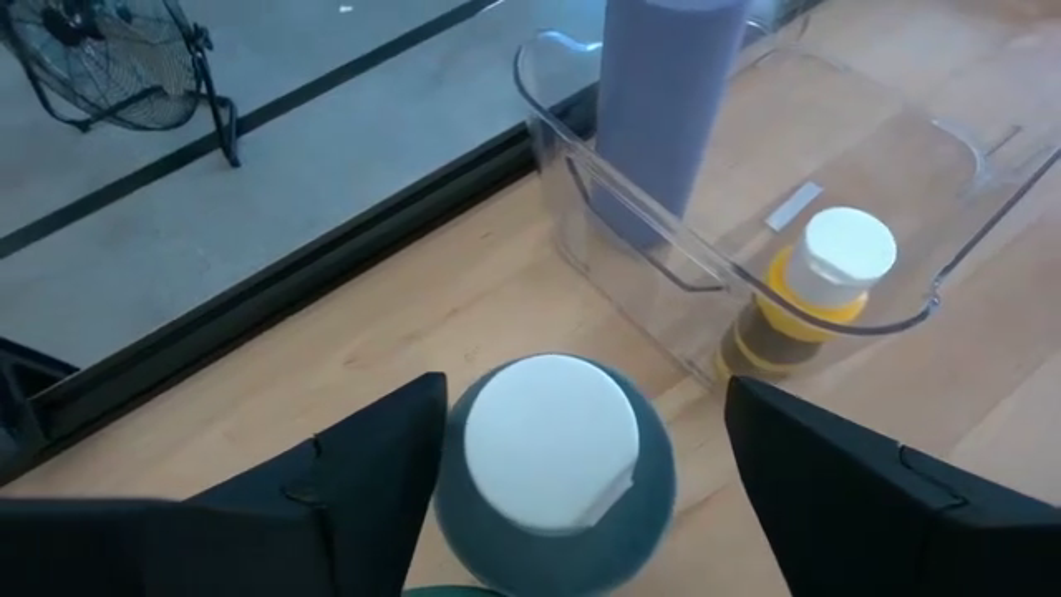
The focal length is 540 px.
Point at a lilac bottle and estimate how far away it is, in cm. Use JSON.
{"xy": [665, 83], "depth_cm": 19.2}
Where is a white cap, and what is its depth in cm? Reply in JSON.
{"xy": [552, 451], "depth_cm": 8.2}
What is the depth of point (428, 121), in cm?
149.9
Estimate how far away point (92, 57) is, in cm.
130.9
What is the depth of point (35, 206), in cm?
140.4
